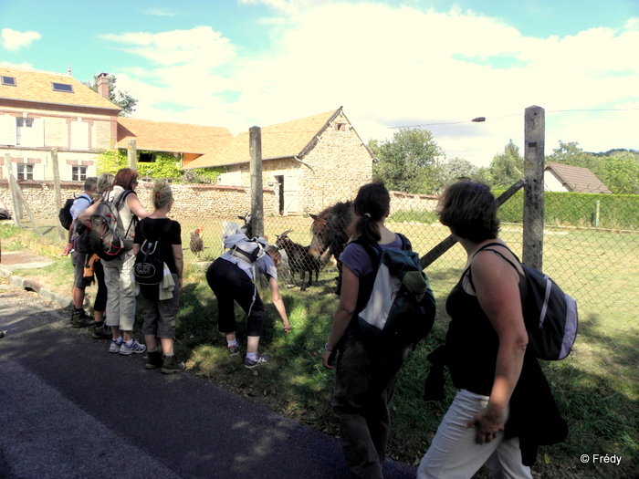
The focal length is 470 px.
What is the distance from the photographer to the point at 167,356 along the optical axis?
16.1 feet

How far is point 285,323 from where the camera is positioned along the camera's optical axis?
5.30 m

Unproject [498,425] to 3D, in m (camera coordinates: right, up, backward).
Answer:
(0.77, -0.80, -2.02)

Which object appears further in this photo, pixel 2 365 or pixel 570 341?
pixel 2 365

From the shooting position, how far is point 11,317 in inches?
275

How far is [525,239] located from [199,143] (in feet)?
135

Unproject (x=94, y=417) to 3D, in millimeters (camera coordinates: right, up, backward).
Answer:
(-1880, -1487, -3947)

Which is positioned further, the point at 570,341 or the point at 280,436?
the point at 280,436

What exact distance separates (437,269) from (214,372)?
236 inches

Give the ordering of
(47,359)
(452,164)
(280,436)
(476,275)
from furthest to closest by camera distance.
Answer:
(452,164) → (47,359) → (280,436) → (476,275)

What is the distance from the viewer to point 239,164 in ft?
108

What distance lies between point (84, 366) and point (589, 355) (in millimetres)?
5116

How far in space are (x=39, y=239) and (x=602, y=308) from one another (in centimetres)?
1405

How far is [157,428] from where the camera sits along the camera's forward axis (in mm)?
3762

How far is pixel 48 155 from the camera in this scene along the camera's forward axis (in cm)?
3625

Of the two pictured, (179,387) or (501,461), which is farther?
(179,387)

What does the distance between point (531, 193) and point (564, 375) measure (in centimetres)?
154

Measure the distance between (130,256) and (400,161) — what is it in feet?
120

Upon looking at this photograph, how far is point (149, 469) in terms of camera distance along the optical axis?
320 cm

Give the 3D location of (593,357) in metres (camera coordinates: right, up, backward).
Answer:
(2.53, -1.08, -4.35)

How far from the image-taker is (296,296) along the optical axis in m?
6.62

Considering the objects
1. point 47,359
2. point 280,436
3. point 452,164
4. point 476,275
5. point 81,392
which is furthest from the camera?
point 452,164

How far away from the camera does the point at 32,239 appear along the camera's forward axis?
13.6m
